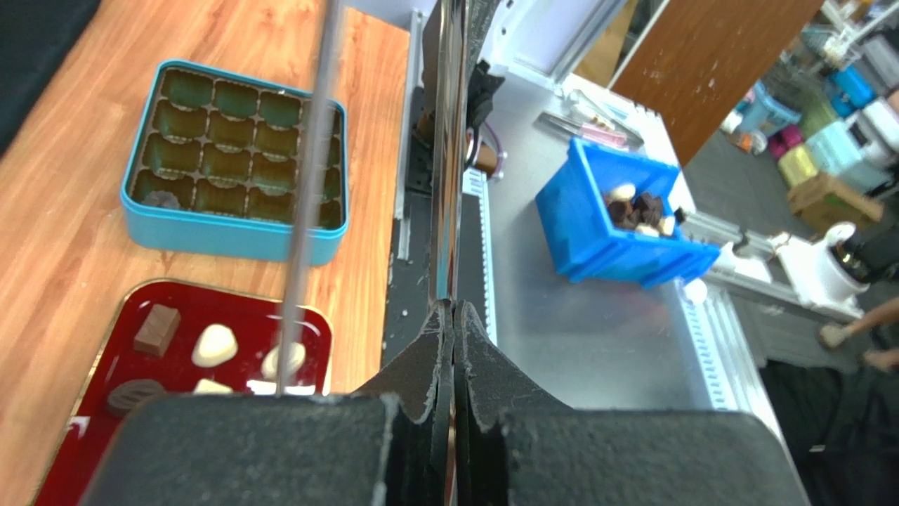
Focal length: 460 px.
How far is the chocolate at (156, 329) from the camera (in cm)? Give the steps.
Real size ≈ 3.7 cm
Opposite edges: (146, 352), (167, 307)
Size in the image = sqrt((167 - 146)^2 + (352 - 307)^2) = 50 px
Distance = focal length * real size / size in the image = 460 * 3.7 / 50 = 34.0 cm
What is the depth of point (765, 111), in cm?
322.1
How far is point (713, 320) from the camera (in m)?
0.712
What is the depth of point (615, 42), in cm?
263.7
